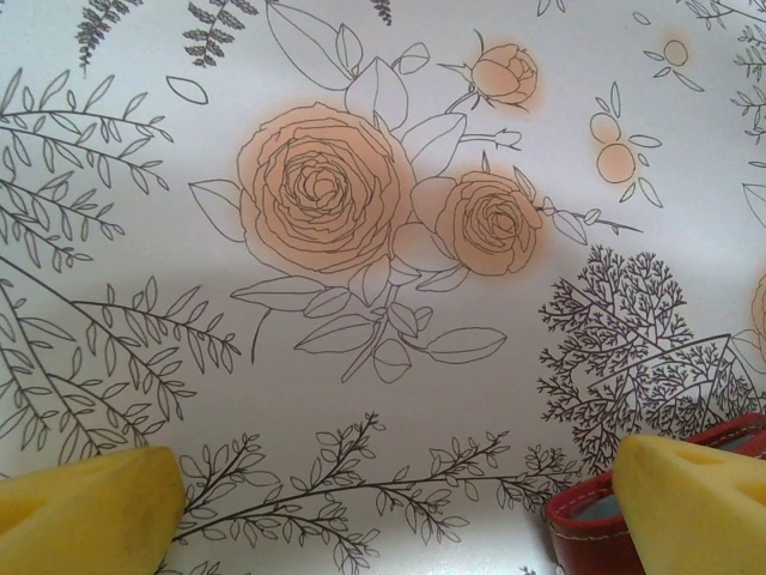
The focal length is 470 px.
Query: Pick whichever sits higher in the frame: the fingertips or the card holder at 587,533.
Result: The fingertips
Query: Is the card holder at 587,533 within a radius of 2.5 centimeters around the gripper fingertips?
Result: No
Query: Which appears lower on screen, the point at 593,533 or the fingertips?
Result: The point at 593,533
